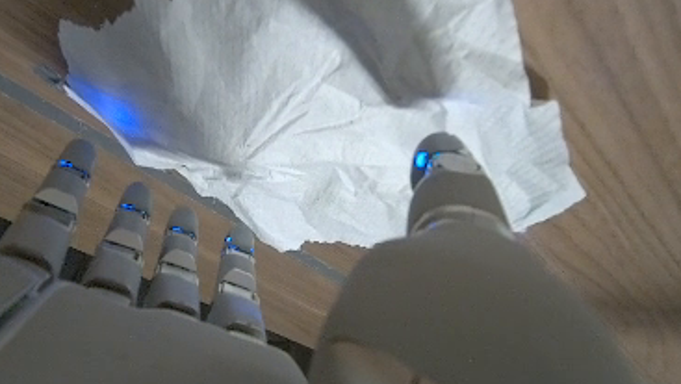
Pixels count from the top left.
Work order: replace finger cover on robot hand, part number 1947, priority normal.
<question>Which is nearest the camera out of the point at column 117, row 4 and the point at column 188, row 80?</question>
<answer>point at column 117, row 4</answer>
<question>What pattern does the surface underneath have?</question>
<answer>It has a brown wood-grain pattern.</answer>
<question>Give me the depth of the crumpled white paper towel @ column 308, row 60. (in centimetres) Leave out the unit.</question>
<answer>15.7</answer>
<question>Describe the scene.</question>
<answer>A grey robotic hand with glowing blue lights on its fingers reaches over a brown wood-grain surface. A crumpled white sheet that looks like a paper towel lies in front of it, with the thumb over its edge.</answer>
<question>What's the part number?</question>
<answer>The part number is 1947.</answer>
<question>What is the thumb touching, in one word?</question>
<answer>Paper</answer>
